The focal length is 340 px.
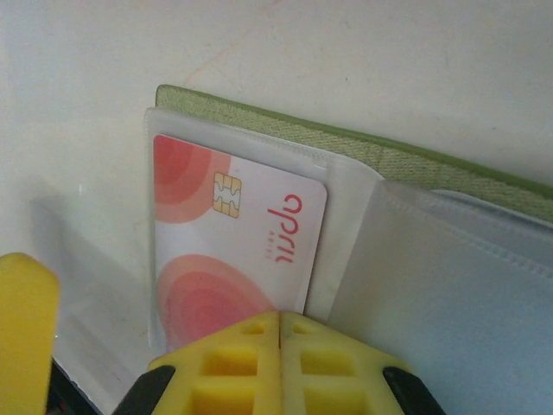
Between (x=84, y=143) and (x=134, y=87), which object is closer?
(x=134, y=87)

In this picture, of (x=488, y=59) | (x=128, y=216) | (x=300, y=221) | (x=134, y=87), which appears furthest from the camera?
(x=128, y=216)

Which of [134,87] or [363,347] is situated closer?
[363,347]

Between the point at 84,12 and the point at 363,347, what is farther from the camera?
the point at 84,12

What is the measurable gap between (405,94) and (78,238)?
174 millimetres

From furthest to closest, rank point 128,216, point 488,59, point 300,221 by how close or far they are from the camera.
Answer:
1. point 128,216
2. point 300,221
3. point 488,59

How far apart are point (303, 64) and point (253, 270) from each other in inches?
2.16

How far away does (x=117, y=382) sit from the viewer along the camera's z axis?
201mm

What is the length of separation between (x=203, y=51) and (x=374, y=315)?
3.34 inches

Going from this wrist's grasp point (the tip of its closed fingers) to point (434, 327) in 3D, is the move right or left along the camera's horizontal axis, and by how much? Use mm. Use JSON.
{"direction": "right", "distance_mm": 33}

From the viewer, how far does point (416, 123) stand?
70mm

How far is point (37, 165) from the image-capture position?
18.3cm

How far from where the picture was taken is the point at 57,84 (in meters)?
0.148

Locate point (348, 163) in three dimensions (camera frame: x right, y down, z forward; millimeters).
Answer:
(16, -10, 75)

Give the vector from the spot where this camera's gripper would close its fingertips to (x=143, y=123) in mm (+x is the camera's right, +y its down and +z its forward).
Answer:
(-48, -64, 27)

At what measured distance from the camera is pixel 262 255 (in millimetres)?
92

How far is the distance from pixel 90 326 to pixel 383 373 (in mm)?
195

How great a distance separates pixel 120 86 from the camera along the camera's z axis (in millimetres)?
123

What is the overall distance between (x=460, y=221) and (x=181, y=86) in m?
0.087

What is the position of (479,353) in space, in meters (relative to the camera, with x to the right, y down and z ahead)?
(0.042, 0.030, 0.069)

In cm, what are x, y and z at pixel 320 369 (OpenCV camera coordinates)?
(1.0, 3.5, 7.4)

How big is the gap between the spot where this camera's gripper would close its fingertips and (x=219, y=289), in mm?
23

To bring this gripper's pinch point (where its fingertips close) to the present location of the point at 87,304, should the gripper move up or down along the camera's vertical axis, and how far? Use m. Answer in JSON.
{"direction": "down", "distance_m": 0.023}

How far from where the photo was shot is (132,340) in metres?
0.173

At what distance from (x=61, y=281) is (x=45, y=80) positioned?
12.0 centimetres

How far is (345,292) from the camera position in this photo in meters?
0.083

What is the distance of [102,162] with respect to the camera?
5.68 inches
